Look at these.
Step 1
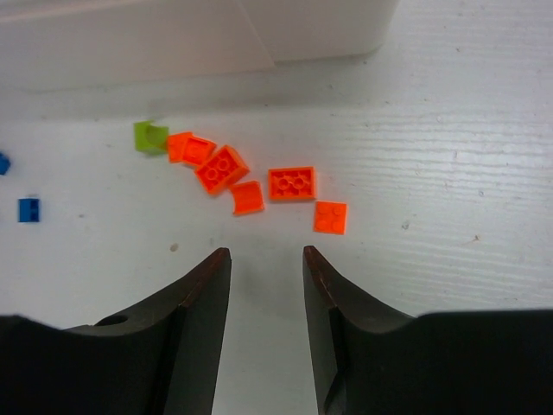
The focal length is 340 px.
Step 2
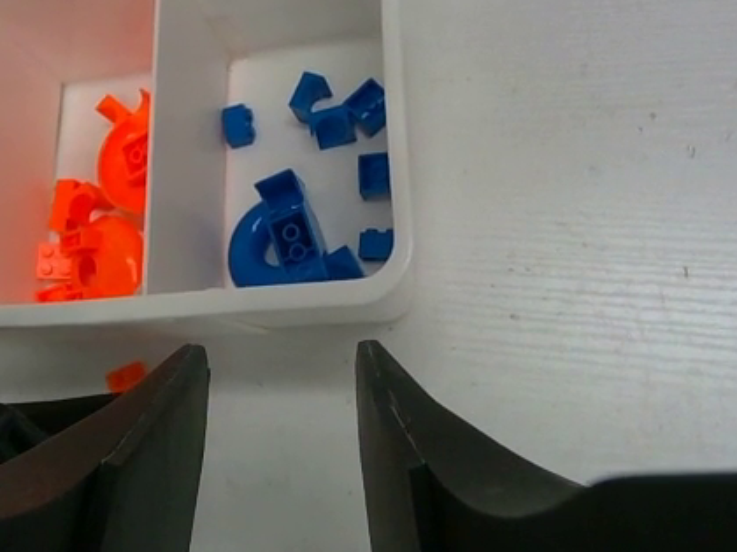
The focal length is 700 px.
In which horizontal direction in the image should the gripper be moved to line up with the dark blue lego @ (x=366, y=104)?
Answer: right
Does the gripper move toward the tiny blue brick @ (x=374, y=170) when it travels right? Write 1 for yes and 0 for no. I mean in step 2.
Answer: 1
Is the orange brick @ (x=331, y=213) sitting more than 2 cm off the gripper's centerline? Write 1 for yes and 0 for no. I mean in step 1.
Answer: 1
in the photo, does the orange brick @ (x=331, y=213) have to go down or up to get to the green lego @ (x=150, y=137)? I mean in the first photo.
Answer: up
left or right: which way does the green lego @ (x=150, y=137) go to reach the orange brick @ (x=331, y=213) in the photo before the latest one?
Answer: right
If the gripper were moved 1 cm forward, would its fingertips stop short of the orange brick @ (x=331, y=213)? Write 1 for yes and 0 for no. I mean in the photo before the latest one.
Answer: 1
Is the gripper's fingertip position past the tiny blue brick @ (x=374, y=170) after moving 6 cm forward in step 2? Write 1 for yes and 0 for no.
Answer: 0
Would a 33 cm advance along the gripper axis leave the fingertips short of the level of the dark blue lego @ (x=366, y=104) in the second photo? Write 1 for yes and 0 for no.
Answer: 0
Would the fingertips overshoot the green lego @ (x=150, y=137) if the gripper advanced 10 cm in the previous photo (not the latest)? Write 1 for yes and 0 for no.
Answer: 1
